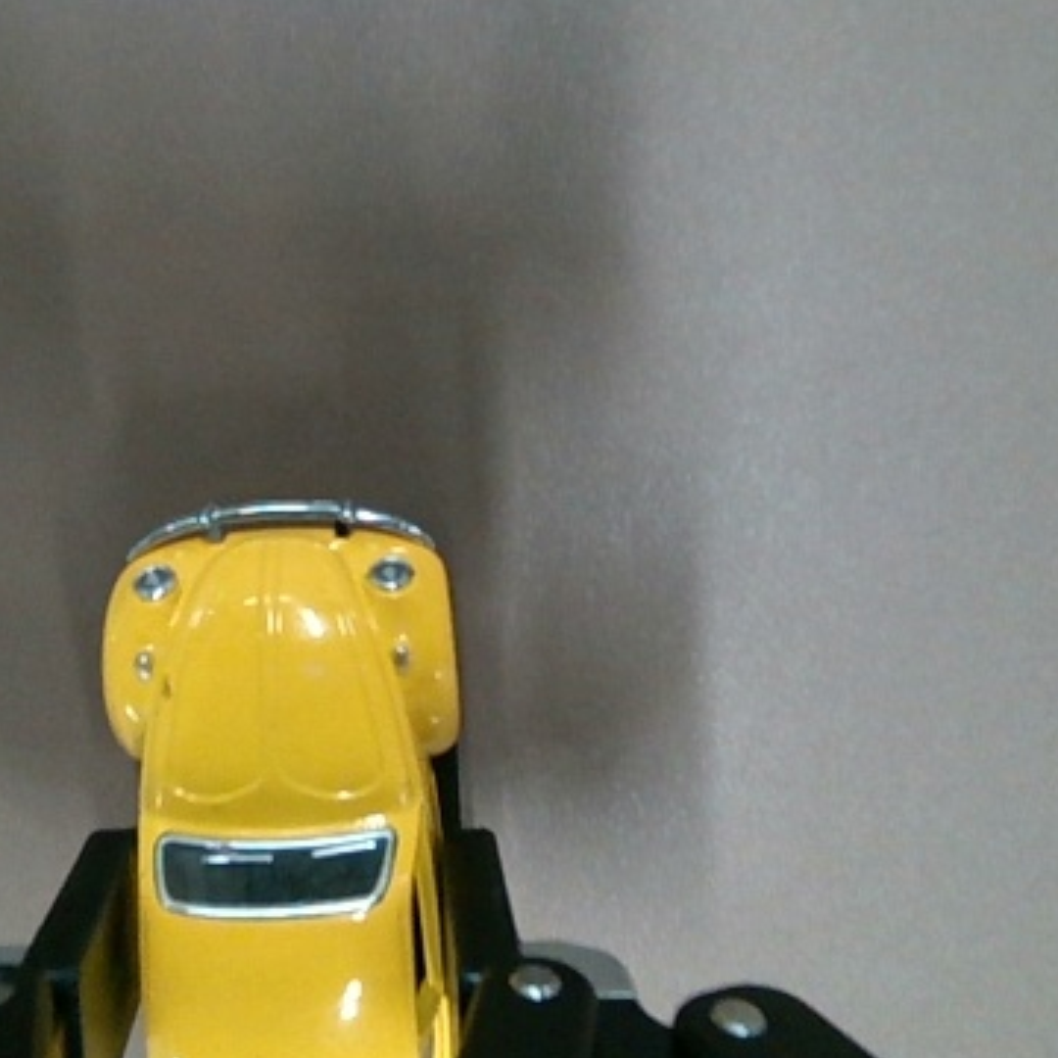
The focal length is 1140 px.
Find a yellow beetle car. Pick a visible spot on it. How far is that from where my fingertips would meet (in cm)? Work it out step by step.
Where the fingertips would meet: pixel (293, 883), depth ≈ 16.4 cm
Yellow beetle car: pixel (280, 671), depth ≈ 13.7 cm
Ahead = object depth - fingertip depth = 13.7 - 16.4 = -2.7 cm
Right of the fingertips ≈ 0.0 cm
Down from the fingertips ≈ -3.5 cm
Total distance = sqrt(ahead^2 + right^2 + down^2) = sqrt((-2.7)^2 + 0.0^2 + (-3.5)^2) = 4.4 cm
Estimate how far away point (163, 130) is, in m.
0.155
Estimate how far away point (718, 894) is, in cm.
16.7
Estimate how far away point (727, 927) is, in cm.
16.8
